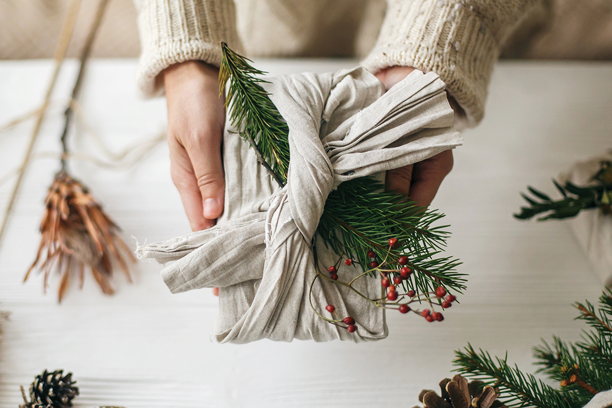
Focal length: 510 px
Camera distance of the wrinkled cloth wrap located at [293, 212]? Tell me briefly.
The camera is 18.0 inches from the wrinkled cloth wrap located at [293, 212].
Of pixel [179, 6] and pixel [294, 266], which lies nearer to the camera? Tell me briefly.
Pixel [294, 266].
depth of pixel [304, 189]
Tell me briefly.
It's 17.9 inches away.
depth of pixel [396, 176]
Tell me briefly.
It's about 21.6 inches away.
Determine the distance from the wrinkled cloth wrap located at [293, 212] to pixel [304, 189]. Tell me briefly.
~0.9 inches
